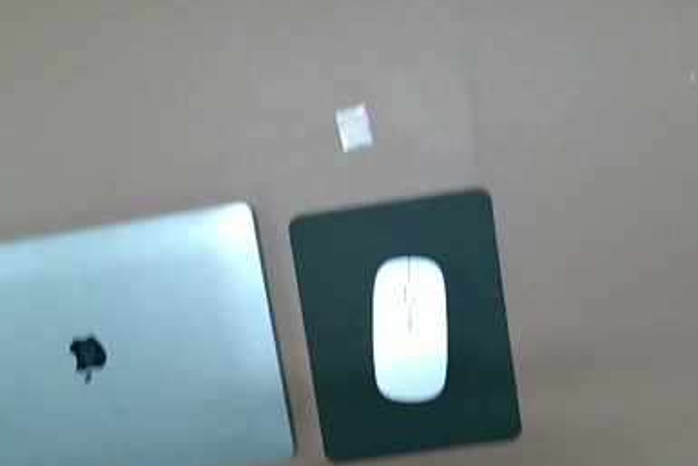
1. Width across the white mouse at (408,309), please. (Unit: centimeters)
It measures about 5.7 centimeters.
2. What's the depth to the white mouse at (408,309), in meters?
Roughly 0.550 meters from the viewpoint.
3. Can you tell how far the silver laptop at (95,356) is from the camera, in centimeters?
The camera is 57.6 centimeters from the silver laptop at (95,356).
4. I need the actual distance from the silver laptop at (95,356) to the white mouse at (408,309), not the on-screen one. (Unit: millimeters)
roughly 260 millimeters
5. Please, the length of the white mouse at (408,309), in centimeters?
around 11.6 centimeters
